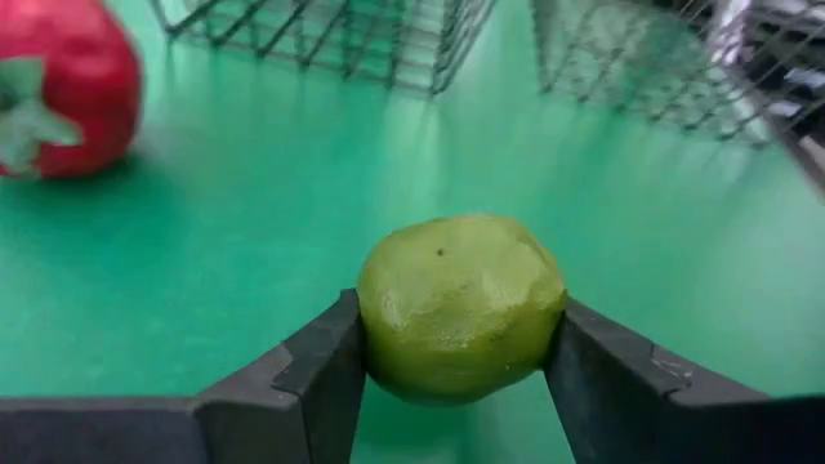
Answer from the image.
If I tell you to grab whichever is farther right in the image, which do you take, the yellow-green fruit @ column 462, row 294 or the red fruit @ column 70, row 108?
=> the yellow-green fruit
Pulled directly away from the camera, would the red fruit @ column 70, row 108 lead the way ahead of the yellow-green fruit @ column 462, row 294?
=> yes
